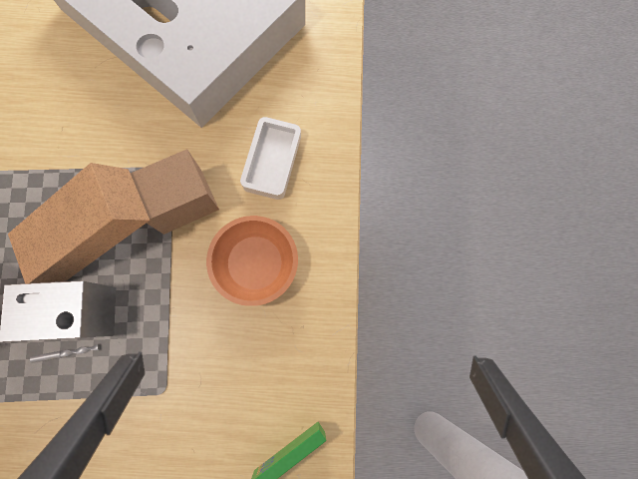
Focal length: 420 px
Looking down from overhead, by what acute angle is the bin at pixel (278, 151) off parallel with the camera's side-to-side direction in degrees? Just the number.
76
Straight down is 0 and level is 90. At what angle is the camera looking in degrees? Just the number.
12
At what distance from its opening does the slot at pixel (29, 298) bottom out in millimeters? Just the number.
6
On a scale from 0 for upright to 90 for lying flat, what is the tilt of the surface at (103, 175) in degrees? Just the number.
28
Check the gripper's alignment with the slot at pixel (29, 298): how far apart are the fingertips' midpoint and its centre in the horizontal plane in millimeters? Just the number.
222
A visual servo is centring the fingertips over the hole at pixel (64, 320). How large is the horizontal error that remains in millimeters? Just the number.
190
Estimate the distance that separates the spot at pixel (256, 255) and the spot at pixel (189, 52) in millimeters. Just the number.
202
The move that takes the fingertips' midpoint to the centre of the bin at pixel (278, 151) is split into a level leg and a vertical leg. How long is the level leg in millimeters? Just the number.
178
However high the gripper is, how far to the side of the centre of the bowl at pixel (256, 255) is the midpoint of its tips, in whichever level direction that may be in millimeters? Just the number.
85
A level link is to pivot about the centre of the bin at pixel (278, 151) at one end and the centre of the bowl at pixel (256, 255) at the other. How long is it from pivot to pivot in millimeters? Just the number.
106
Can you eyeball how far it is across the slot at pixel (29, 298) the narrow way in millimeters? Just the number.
8
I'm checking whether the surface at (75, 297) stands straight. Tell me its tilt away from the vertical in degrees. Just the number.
90
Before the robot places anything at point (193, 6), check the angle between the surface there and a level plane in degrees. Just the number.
0
